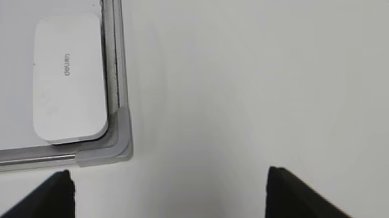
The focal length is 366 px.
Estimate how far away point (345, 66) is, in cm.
36.7
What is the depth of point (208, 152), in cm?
32.8
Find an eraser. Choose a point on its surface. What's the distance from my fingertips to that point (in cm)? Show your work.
Where the fingertips would meet: at (168, 194), depth ≈ 12.1 cm
Eraser: at (69, 77), depth ≈ 32.3 cm
Forward = object depth − fingertip depth = 32.3 − 12.1 = 20.2 cm
Right of the fingertips ≈ -8.9 cm
Down from the fingertips ≈ -6.1 cm
Straight-line distance = √(forward² + right² + down²) = √(20.2² + (-8.9)² + (-6.1)²) = 22.9 cm
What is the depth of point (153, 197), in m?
0.31
